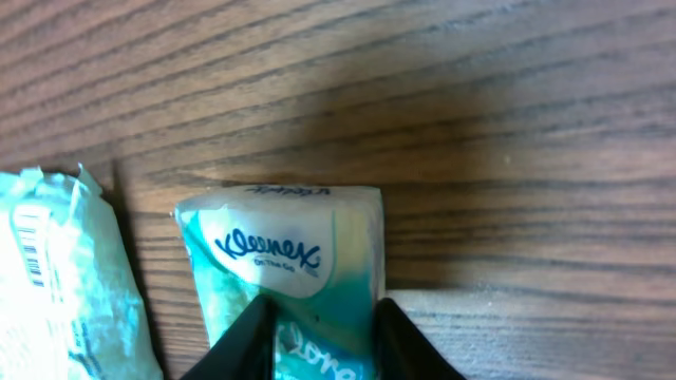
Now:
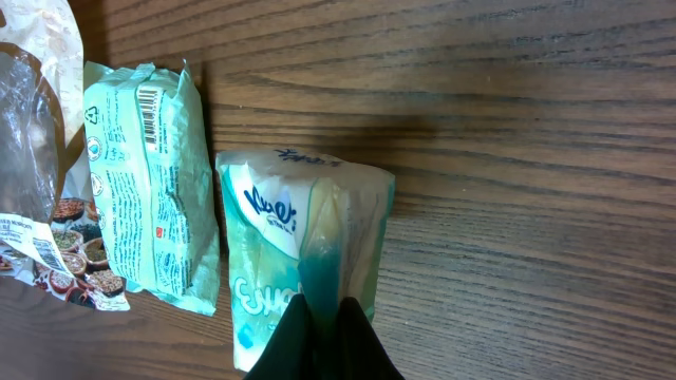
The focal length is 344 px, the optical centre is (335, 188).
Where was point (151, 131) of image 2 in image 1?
[39, 272]
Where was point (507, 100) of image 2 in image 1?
[536, 186]
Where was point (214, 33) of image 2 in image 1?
[123, 122]
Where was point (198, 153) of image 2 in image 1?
[116, 286]
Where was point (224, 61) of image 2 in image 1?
[141, 158]
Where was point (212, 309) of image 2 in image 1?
out of view
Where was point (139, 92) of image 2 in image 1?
[17, 217]
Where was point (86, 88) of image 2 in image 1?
out of view
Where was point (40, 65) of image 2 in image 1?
out of view
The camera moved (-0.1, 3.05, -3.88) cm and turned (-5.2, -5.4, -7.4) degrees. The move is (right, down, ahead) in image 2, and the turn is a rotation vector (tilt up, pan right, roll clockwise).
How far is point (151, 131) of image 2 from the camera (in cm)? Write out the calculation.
Same point in image 1: (39, 272)
Lens distortion: small
Corrected for the turn = (39, 272) rotated by (5.2, 5.4, 7.4) degrees = (89, 201)
Shift in y = 201 - 131 = 70 px
Pixels from centre = 201 - 188 = 13 px
Depth = (focal length * move down - pixels from centre * move ahead) / shift = (344 * 3.05 - 13 * (-3.88)) / 70 = (1049.2 - (-50.44)) / 70 = 1099.64 / 70 = 15.7 cm
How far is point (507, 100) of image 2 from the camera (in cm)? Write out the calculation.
Same point in image 1: (536, 186)
Lens distortion: small
Corrected for the turn = (536, 186) rotated by (5.2, 5.4, 7.4) degrees = (583, 183)
Shift in y = 183 - 100 = 83 px
Pixels from centre = 183 - 188 = -5 px
Depth = (focal length * move down - pixels from centre * move ahead) / shift = (344 * 3.05 - (-5) * (-3.88)) / 83 = (1049.2 - 19.4) / 83 = 1029.8 / 83 = 12.4 cm
